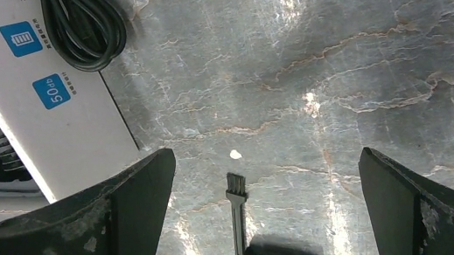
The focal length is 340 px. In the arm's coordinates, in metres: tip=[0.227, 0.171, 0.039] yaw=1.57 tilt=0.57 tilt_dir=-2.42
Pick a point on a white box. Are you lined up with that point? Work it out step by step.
White box: at (58, 116)
Spot straight below the gripper: (289, 126)
Gap right in the picture ≈ -0.114 m
Gap up in the picture ≈ 0.003 m
Picture right, in the arm's axes = (cos(yaw), sin(yaw)) = (cos(1.57), sin(1.57)) = (0.001, 1.000)
Picture up, in the arm's axes = (-sin(yaw), cos(yaw)) = (-1.000, 0.001)
Move = gap right · picture right + gap up · picture up = -0.114 · (0.001, 1.000) + 0.003 · (-1.000, 0.001) = (-0.003, -0.114) m
Goal = tip + move = (0.227, 0.171) + (-0.003, -0.114) = (0.224, 0.057) m
Length of the move = √((-0.003)² + (-0.114)²) = 0.114 m
Lined up (within 0.02 m)? 0.114 ≥ 0.02, so no
